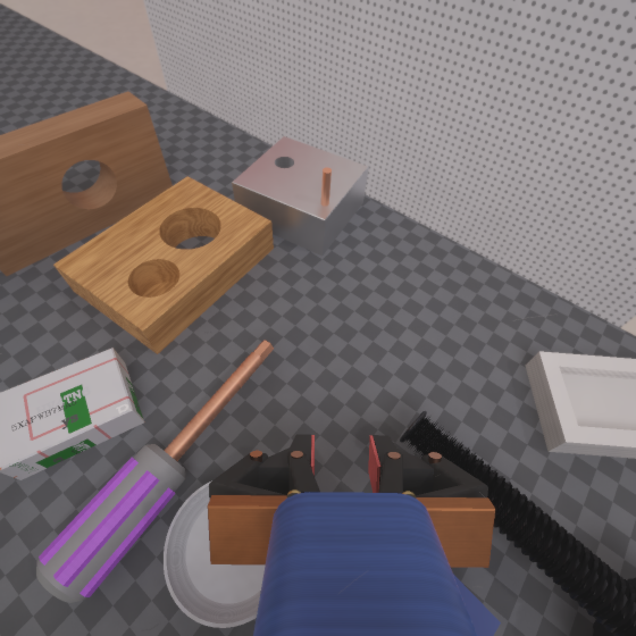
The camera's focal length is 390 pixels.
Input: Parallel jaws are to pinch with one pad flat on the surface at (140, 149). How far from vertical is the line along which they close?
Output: 90 degrees.
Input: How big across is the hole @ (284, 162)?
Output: 0.6 in.
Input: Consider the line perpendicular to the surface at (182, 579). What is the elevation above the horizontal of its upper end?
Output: 44 degrees.
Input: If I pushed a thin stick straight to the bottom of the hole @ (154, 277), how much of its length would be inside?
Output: 0.9 in.
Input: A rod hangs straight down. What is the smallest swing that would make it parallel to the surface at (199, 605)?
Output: 41 degrees.
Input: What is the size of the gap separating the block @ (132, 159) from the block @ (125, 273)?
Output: 0.9 in.
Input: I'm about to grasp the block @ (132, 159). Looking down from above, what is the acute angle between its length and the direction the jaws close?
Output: 45 degrees.
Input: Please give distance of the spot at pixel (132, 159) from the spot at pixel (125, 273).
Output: 3.7 in.
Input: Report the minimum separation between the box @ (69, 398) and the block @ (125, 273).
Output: 0.6 in.
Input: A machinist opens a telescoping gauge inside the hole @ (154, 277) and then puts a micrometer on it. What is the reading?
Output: 1.2 in.
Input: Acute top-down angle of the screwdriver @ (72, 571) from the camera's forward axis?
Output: 31 degrees.
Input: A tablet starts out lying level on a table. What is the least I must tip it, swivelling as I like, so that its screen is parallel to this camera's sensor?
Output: 35 degrees.
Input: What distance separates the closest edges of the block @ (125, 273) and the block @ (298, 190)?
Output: 0.3 in.
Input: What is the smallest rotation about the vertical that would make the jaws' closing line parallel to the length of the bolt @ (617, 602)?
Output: 44 degrees.
